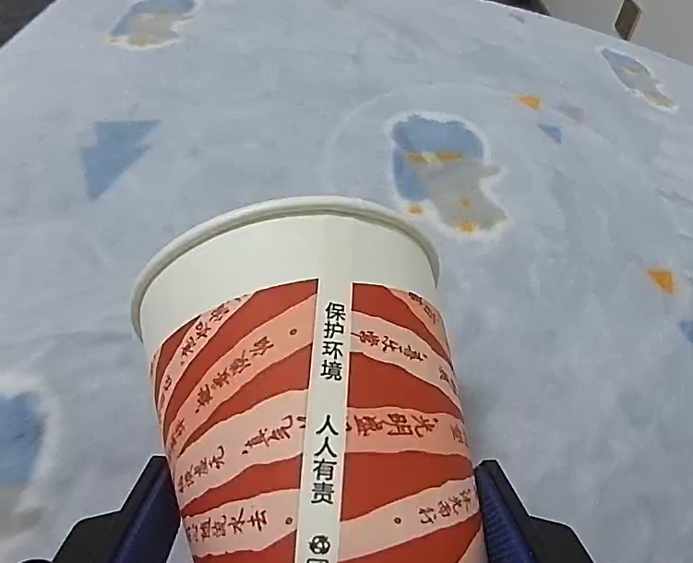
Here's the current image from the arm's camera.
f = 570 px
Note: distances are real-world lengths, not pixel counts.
direct distance pixel x=467, y=199–pixel x=434, y=120: 2.4 in.
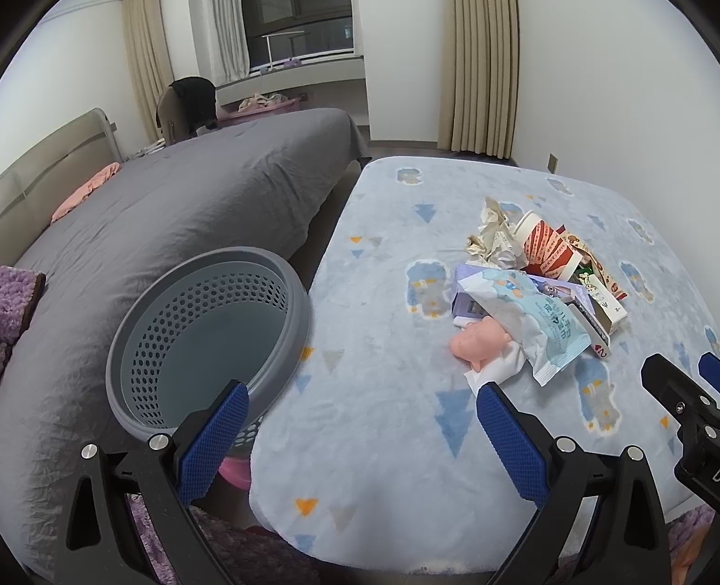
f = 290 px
direct distance pixel x=395, y=74–pixel x=320, y=221: 51.4 in.
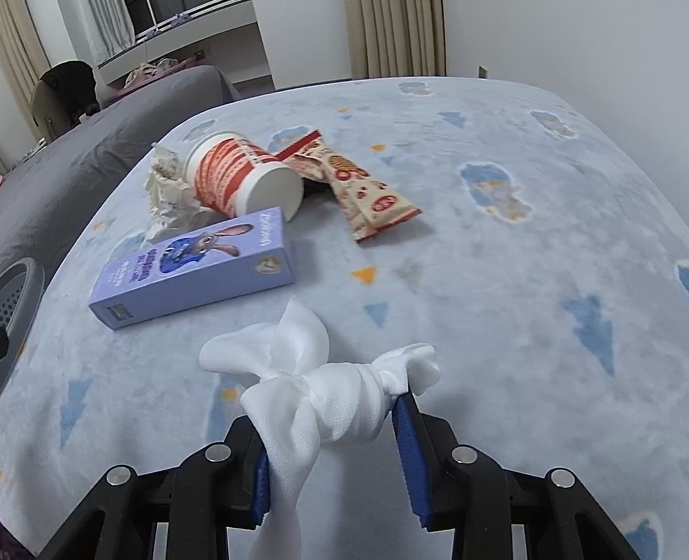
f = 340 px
direct distance pixel x=289, y=417–pixel x=297, y=100: 20.1 in.
